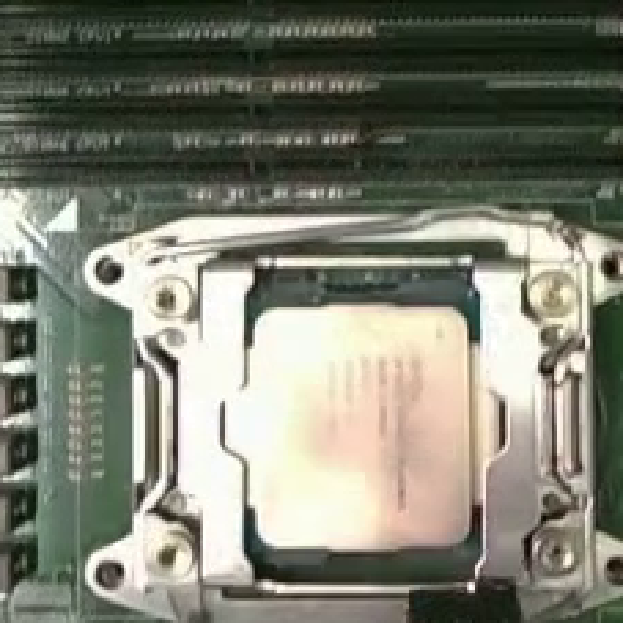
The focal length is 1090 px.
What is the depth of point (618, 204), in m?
0.20
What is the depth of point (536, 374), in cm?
19.5
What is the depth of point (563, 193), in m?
0.20
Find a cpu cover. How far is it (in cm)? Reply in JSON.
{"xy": [566, 424], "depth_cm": 19.5}
